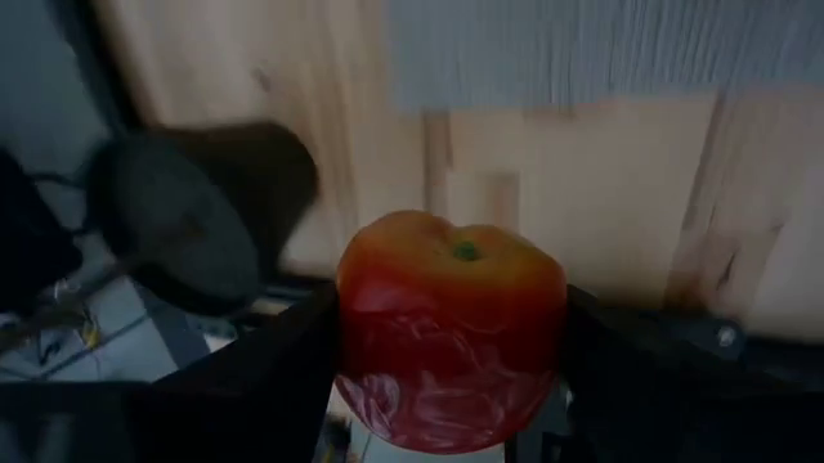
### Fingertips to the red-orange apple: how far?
28 mm

